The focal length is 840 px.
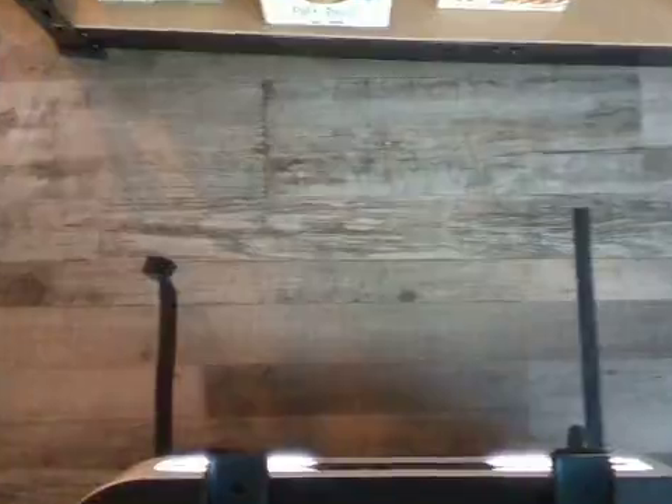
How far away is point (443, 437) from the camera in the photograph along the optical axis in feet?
3.003

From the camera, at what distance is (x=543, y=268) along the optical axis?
36.48 inches

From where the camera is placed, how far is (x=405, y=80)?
950mm

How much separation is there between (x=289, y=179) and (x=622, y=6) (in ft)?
1.303

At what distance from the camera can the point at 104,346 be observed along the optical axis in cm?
93.3

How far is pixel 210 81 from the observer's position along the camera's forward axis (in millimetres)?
954

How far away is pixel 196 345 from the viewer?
3.052 feet

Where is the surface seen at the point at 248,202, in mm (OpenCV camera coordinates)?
(-96, -55, 940)

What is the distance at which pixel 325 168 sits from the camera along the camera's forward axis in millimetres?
941

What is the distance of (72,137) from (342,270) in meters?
0.330

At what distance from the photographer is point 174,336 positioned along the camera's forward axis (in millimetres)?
931

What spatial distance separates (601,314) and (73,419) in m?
0.587

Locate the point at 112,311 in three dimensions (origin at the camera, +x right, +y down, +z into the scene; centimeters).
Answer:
(-24.3, 6.5, 93.6)

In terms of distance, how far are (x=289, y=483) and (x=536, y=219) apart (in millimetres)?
469

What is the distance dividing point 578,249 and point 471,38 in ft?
0.852

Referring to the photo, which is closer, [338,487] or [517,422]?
[338,487]

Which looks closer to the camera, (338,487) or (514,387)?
(338,487)

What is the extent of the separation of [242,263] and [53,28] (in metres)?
0.303

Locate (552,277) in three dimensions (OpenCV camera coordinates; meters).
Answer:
(0.240, 0.029, 0.926)

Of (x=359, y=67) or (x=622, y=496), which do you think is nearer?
(x=622, y=496)

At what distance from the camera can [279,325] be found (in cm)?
92.9
